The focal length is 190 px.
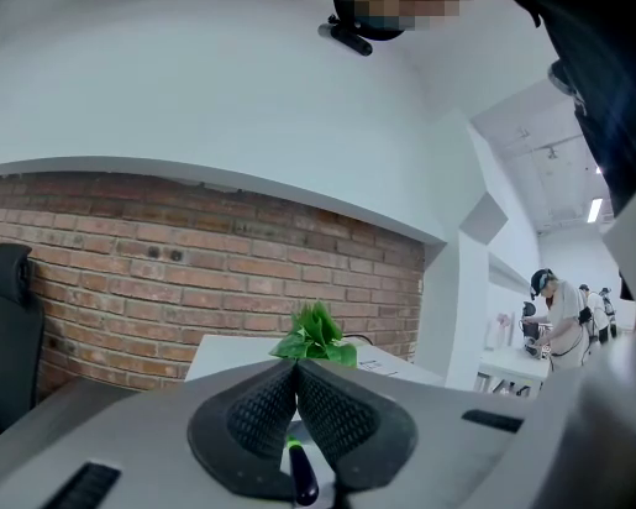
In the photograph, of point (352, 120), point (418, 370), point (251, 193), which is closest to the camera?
point (418, 370)

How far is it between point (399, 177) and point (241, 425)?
0.82 m

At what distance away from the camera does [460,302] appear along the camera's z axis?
714 millimetres

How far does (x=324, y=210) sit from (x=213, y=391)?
0.66 meters

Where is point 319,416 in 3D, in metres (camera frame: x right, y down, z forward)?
(0.003, 0.083, 0.076)

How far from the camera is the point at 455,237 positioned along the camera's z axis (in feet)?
2.55

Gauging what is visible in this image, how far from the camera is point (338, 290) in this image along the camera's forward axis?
2.184 ft

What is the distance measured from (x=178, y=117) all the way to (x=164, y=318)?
0.57m

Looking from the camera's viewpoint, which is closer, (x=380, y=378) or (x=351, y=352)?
(x=380, y=378)

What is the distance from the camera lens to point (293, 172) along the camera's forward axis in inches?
19.43

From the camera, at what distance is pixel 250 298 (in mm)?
524

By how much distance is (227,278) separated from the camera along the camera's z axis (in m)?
0.50

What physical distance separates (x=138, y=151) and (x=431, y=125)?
4.486ft

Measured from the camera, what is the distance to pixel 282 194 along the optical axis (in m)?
0.54

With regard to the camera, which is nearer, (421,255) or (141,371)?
(141,371)

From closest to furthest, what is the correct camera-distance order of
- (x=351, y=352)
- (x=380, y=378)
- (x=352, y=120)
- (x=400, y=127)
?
(x=380, y=378) → (x=351, y=352) → (x=352, y=120) → (x=400, y=127)

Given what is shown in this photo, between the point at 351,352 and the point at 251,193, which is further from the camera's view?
the point at 251,193

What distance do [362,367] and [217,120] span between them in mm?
695

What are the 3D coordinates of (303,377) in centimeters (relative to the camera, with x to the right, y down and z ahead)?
(-0.7, 6.9, 9.2)

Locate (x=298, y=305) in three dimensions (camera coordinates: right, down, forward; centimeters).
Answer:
(-6.3, 16.8, 59.0)

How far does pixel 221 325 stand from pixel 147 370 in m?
0.28

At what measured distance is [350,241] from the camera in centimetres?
71.4

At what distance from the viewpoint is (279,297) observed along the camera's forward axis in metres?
0.57
